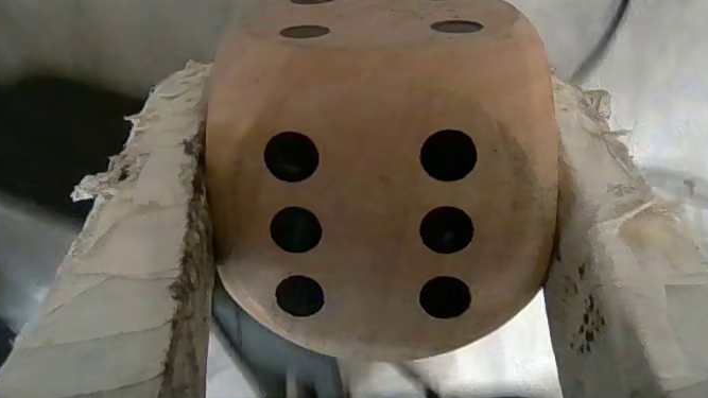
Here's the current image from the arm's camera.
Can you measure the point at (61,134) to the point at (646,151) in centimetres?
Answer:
48.9 cm
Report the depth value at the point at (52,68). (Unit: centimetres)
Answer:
53.0 cm
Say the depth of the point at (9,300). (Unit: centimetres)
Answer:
34.4 cm
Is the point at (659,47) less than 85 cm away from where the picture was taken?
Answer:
yes
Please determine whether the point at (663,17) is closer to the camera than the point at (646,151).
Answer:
yes
